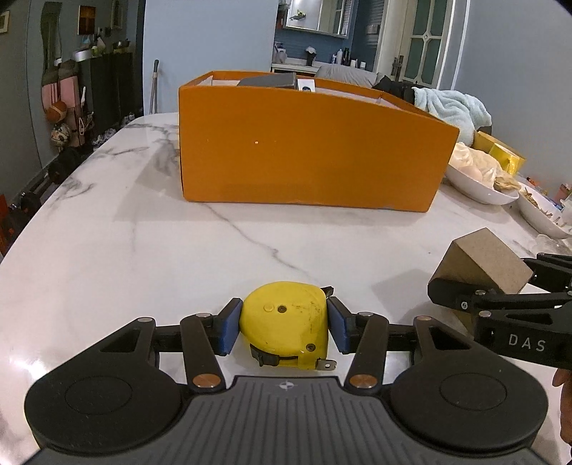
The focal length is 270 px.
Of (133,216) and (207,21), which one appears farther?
(207,21)

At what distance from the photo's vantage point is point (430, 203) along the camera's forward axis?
0.967ft

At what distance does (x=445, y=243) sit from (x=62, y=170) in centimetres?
243.9

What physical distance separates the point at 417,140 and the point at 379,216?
9.4 centimetres

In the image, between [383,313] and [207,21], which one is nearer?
[383,313]

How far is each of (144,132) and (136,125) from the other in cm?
6.8

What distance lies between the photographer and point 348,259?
221 mm

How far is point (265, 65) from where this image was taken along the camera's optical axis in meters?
1.545

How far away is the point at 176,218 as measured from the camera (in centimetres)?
23.4

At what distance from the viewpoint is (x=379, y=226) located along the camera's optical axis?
265 millimetres

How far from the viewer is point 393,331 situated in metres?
0.093

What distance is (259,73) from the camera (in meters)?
0.352

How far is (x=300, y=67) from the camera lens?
163.9 centimetres

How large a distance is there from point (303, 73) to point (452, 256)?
6.391 ft

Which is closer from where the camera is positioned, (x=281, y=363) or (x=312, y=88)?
(x=281, y=363)

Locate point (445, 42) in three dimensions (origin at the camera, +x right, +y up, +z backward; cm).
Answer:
(81.5, 100.9, -89.8)

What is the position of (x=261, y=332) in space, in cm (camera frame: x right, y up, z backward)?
(-1.2, -4.5, -12.4)

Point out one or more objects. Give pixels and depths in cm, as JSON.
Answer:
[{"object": "table", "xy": [142, 243], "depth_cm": 20.3}, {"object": "tape", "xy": [286, 322], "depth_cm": 12.7}]
